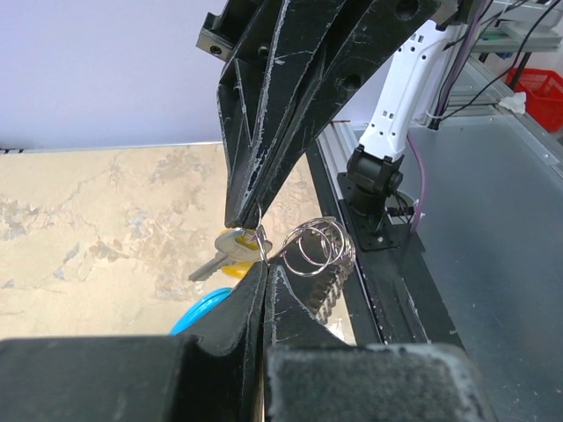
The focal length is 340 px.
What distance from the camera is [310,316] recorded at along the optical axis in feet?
0.293

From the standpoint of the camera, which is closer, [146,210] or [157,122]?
[146,210]

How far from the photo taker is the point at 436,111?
2.725 feet

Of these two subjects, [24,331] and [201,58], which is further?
[201,58]

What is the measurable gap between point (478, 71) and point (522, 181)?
0.510 meters

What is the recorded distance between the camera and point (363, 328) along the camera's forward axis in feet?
1.679

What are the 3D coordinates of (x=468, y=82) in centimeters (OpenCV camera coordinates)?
(54.5, -39.5, 102.0)

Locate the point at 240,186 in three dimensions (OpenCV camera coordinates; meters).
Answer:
(-0.020, -0.012, 0.150)

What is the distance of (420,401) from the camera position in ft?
0.099

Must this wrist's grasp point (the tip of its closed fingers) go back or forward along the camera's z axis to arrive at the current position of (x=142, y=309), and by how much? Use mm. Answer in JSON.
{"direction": "forward", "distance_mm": 366}

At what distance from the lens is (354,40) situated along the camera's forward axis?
13.0 cm

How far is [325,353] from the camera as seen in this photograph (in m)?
0.033

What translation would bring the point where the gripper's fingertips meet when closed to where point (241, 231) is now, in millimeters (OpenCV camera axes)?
(-13, -16, 8)

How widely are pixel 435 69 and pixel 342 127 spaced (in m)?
0.245

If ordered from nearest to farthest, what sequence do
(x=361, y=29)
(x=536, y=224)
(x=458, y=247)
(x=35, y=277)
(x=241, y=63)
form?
(x=361, y=29) < (x=241, y=63) < (x=35, y=277) < (x=458, y=247) < (x=536, y=224)

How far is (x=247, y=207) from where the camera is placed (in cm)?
15.2

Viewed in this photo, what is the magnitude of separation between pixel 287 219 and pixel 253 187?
0.500 meters

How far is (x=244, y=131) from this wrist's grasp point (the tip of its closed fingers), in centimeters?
6.8

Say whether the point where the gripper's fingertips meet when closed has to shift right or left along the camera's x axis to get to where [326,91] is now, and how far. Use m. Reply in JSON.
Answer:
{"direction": "right", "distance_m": 0.024}

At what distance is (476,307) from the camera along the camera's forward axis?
0.532 meters

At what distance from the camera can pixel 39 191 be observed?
2.190ft

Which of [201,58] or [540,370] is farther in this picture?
[201,58]

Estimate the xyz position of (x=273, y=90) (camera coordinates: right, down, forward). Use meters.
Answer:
(-0.006, -0.049, 0.136)

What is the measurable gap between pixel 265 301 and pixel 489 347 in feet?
1.705

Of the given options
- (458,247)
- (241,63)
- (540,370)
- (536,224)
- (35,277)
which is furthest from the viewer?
(536,224)

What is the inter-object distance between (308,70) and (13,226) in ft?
2.260

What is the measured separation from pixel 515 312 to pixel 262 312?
581 mm
